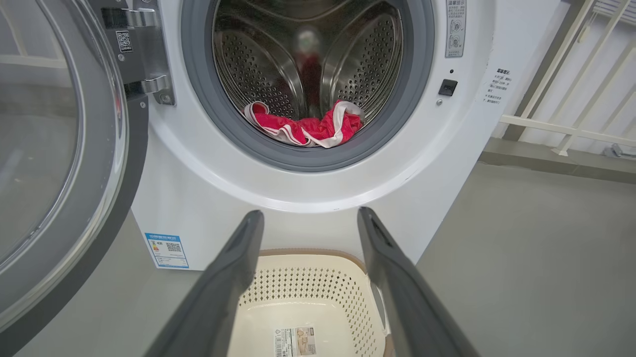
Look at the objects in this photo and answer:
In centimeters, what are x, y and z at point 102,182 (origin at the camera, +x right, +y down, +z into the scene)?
(-17.6, 0.7, 19.4)

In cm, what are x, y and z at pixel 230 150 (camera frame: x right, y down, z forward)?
(-13.2, -3.5, 37.5)

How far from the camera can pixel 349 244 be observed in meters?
0.483

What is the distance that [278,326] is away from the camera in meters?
0.458

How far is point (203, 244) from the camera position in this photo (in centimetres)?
46.2

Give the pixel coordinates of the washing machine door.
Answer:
(50, 148)

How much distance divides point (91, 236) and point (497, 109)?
480mm

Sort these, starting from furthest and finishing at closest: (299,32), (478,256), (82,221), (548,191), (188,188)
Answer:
(548,191), (478,256), (299,32), (188,188), (82,221)

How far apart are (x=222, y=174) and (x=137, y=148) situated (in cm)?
12.9

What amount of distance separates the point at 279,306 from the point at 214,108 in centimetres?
39.9

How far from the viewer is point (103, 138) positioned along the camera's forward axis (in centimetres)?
19.2

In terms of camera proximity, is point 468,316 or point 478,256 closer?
point 468,316

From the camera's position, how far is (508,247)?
2.367ft

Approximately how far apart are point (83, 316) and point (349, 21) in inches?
30.26

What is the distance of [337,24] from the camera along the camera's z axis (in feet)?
1.639

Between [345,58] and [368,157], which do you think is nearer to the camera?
[368,157]

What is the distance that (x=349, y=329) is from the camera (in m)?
0.459

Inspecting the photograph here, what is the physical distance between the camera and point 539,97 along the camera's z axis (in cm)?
108.0
